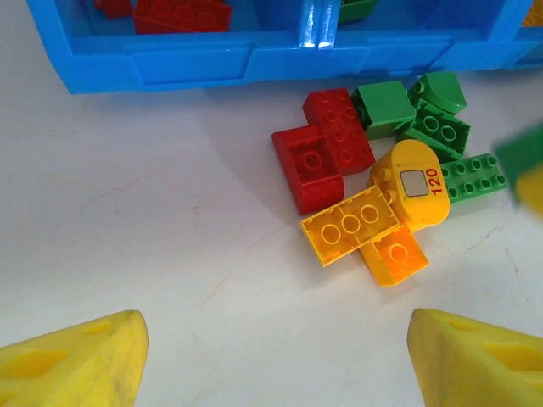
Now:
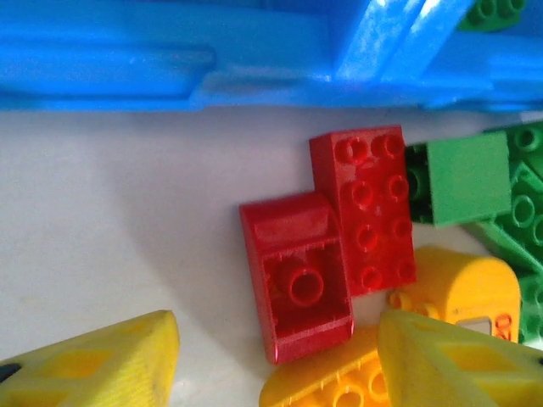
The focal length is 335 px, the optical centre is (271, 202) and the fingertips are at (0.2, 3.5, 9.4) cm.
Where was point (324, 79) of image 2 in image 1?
[296, 49]
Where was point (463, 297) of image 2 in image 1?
[401, 158]
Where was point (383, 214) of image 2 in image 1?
[345, 125]
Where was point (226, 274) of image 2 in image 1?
[270, 173]
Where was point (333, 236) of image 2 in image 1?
[321, 134]
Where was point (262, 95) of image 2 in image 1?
[273, 66]
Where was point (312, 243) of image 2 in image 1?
[311, 138]
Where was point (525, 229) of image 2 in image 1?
[435, 132]
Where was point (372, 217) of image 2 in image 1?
[339, 126]
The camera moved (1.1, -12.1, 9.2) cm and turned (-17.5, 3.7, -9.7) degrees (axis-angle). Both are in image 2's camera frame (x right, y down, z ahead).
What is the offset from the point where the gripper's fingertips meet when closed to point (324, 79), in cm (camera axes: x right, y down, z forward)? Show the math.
Match in image 1: (296, 49)
Lens distortion: small
Corrected for the turn = (296, 49) rotated by (17.5, -3.7, 9.7) degrees = (318, -91)
Shift in y = -91 - 79 = -170 px
Pixels from centre = -91 - 202 = -293 px
Depth = (focal length * move down - pixels from centre * move ahead) / shift = (335 * (-12.1) - (-293) * 9.2) / (-170) = (-4053.5 - (-2695.6)) / (-170) = -1357.9 / (-170) = 8.0 cm
Right of the camera = (x - centre x) * depth / focal length = (324 - 271) * 8.0 / 335 = 1.3 cm
Down from the camera = (y - centre y) * depth / focal length = (79 - 202) * 8.0 / 335 = -2.9 cm
From the fingertips = (right, down, depth) - fingertips = (1.3, -2.9, 8.0) - (0.2, 3.5, 9.4) = (1.1, -6.4, -1.4) cm
Would the fingertips close on that exact spot? no
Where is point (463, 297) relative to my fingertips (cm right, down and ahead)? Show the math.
Match in image 1: (401, 158)
Lens distortion: small
Corrected for the turn = (401, 158) rotated by (17.5, -3.7, 9.7) degrees = (401, 72)
Shift in y = 72 - 297 = -225 px
Pixels from centre = 72 - 202 = -130 px
Depth = (focal length * move down - pixels from centre * move ahead) / shift = (335 * (-12.1) - (-130) * 9.2) / (-225) = (-4053.5 - (-1196)) / (-225) = -2857.5 / (-225) = 12.7 cm
Right of the camera = (x - centre x) * depth / focal length = (463 - 271) * 12.7 / 335 = 7.3 cm
Down from the camera = (y - centre y) * depth / focal length = (297 - 202) * 12.7 / 335 = 3.6 cm
From the fingertips = (right, down, depth) - fingertips = (7.3, 3.6, 12.7) - (0.2, 3.5, 9.4) = (7.1, 0.1, 3.3) cm
Would the fingertips close on that exact spot? no
